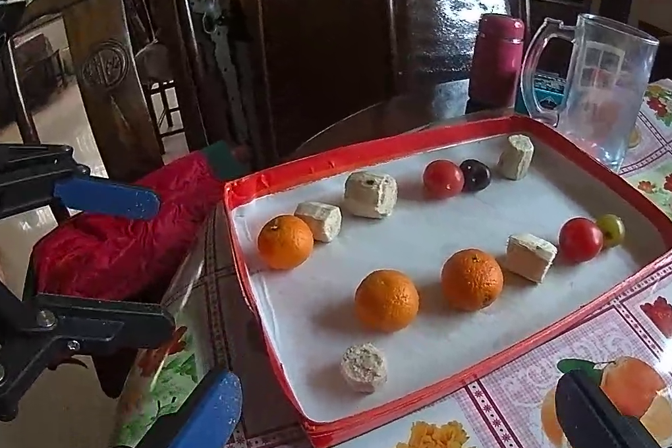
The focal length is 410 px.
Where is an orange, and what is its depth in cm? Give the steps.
Location: (471, 277)
Endpoints: (441, 280), (503, 280)
Apparent size = 503 - 441 = 62 px
Real size ≈ 3.6 cm
Distance from the camera = focal length × real size / apparent size = 410 × 3.6 / 62 = 23.8 cm
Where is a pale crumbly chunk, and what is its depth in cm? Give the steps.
Location: (530, 257)
Endpoints: (507, 246), (550, 266)
Apparent size = √((550 - 507)² + (266 - 246)²) = 47 px
Real size ≈ 3.0 cm
Distance from the camera = focal length × real size / apparent size = 410 × 3.0 / 47 = 26.2 cm
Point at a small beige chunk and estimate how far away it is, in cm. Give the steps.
Location: (361, 361)
Endpoints: (358, 344), (368, 393)
Apparent size = √((368 - 358)² + (393 - 344)²) = 50 px
Real size ≈ 2.4 cm
Distance from the camera = focal length × real size / apparent size = 410 × 2.4 / 50 = 19.7 cm
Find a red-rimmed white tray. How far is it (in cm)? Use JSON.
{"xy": [303, 308], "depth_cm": 23.6}
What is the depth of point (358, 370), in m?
0.190
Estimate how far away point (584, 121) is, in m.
0.343
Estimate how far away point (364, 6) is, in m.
1.003
